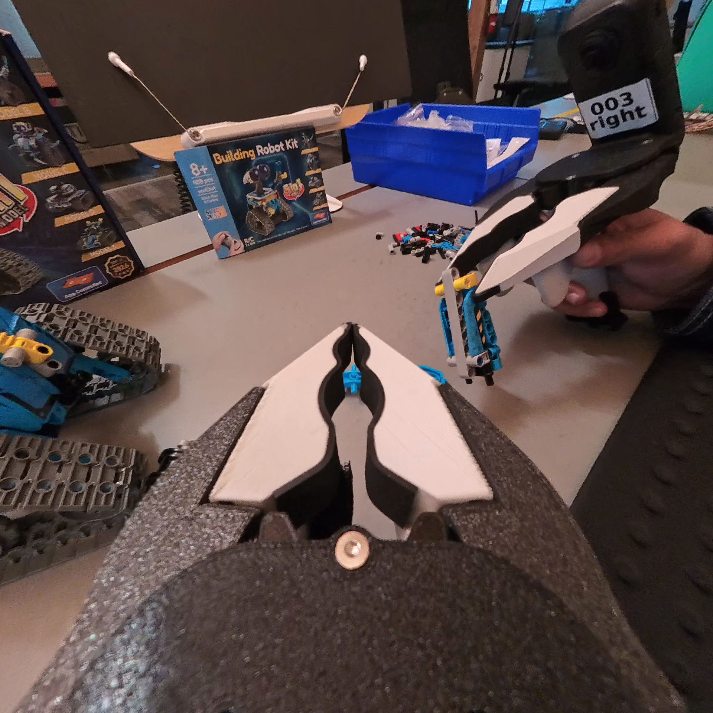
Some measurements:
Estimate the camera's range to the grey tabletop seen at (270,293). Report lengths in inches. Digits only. 14.0
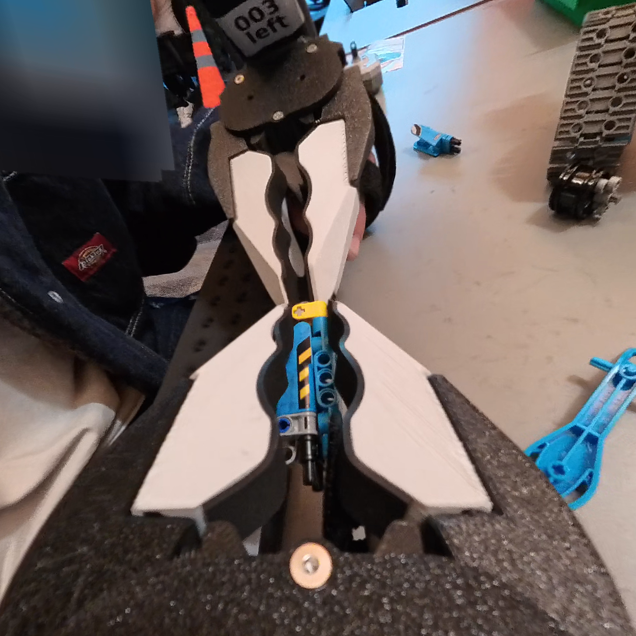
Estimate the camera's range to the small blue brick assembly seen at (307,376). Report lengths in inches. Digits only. 5.2
